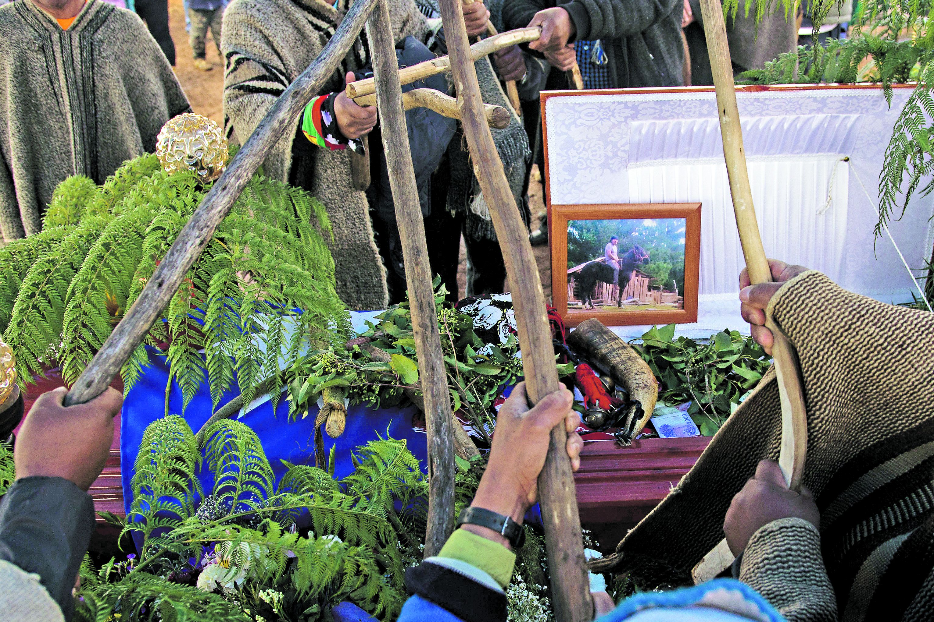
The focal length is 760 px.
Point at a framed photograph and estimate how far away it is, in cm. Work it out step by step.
Location: (625, 263)
Endpoints: (552, 263), (698, 263)
Size in pixels = 698 - 552 = 146 px
Physical size ~ 32.0 cm
Distance from the camera = focal length * physical size / size in pixels = 760 * 32.0 / 146 = 166.6 cm
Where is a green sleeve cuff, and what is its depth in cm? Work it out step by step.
Location: (481, 555)
Endpoints: (447, 539), (512, 569)
Size in pixels = sqrt((512 - 447)**2 + (569 - 539)**2) = 72 px
Physical size ~ 7.7 cm
Distance from the camera = focal length * physical size / size in pixels = 760 * 7.7 / 72 = 81.3 cm
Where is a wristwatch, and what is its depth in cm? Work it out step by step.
Location: (494, 524)
Endpoints: (461, 512), (524, 536)
Size in pixels = sqrt((524 - 461)**2 + (536 - 512)**2) = 67 px
Physical size ~ 7.4 cm
Distance from the camera = focal length * physical size / size in pixels = 760 * 7.4 / 67 = 83.9 cm
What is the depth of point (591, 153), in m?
1.655
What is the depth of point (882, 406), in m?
0.902
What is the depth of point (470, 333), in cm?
150.1
